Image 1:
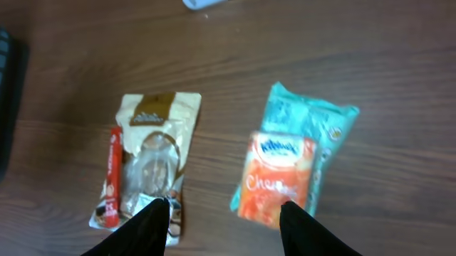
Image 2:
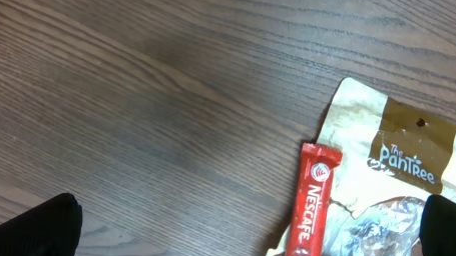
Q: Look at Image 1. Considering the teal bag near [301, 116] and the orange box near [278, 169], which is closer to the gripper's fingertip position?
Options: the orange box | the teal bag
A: the orange box
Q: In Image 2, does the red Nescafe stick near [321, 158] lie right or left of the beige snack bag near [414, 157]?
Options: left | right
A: left
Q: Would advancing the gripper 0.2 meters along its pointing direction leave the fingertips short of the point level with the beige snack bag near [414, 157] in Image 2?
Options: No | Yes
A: No
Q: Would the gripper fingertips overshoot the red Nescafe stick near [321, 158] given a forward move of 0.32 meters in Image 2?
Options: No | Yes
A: Yes
